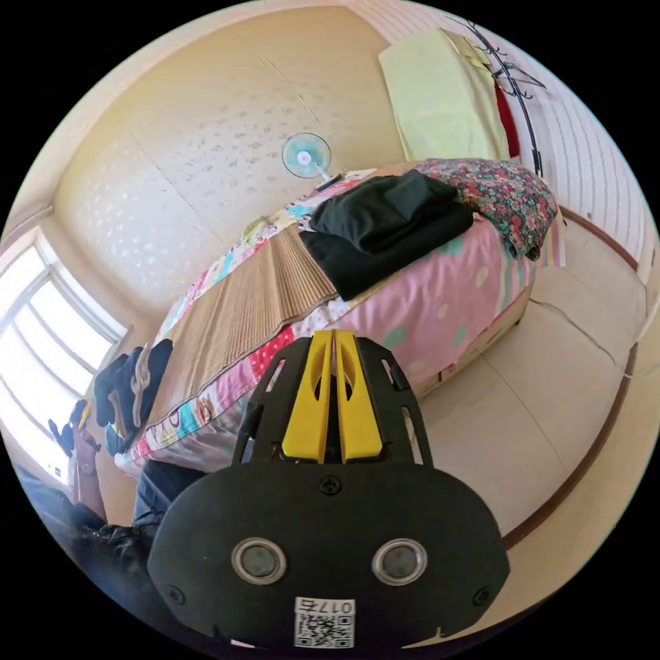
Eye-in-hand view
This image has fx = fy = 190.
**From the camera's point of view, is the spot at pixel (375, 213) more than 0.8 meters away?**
No.

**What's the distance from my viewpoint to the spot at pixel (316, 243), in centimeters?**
About 52.5 centimeters.

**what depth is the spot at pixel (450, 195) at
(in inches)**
About 12.1 inches.

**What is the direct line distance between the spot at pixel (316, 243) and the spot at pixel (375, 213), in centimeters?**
About 22.0 centimeters.

